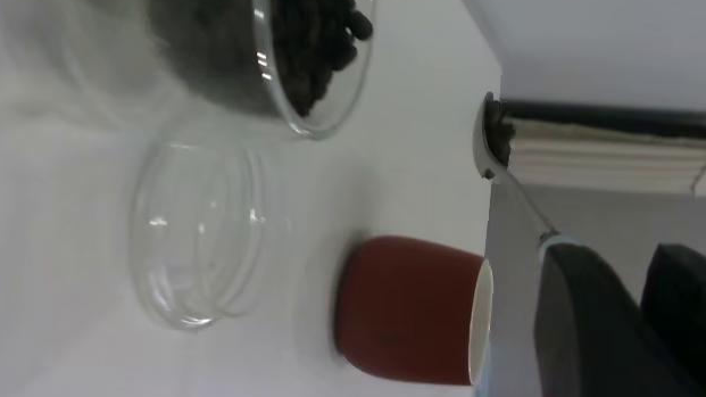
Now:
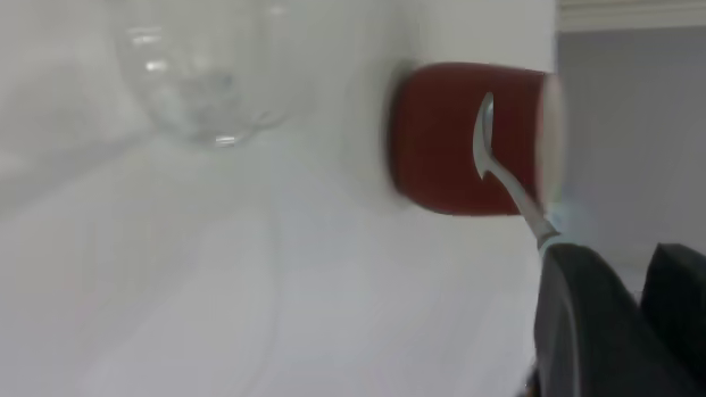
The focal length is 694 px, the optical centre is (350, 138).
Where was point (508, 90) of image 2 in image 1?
[448, 276]
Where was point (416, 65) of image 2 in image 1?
[367, 236]
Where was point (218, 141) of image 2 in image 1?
[187, 321]
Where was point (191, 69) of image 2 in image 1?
[179, 256]
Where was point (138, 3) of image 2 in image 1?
[146, 204]
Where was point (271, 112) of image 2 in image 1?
[239, 288]
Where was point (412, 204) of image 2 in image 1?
[350, 366]
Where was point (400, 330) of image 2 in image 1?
out of view
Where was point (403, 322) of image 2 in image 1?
out of view
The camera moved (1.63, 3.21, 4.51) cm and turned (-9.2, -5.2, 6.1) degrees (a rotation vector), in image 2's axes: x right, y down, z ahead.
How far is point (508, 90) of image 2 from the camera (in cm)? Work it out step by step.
Match in image 1: (448, 276)
Lens distortion: small
Without the rotation = (448, 276) rotated by (9.2, 5.2, -6.1) degrees = (519, 150)
Parallax in y = 150 - 90 = 60 px
Pixels from centre = 150 - 138 = 12 px
Depth = (focal length · move down - pixels from centre · move ahead) / parallax = (694 · 3.21 - 12 · 4.51) / 60 = (2227.74 - 54.12) / 60 = 2173.62 / 60 = 36.2 cm
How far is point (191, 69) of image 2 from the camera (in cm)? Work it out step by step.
Match in image 1: (179, 256)
Lens distortion: small
Without the rotation = (179, 256) rotated by (9.2, 5.2, -6.1) degrees = (254, 156)
Parallax in y = 156 - 69 = 87 px
Pixels from centre = 156 - 138 = 18 px
Depth = (focal length · move down - pixels from centre · move ahead) / parallax = (694 · 3.21 - 18 · 4.51) / 87 = (2227.74 - 81.18) / 87 = 2146.56 / 87 = 24.7 cm
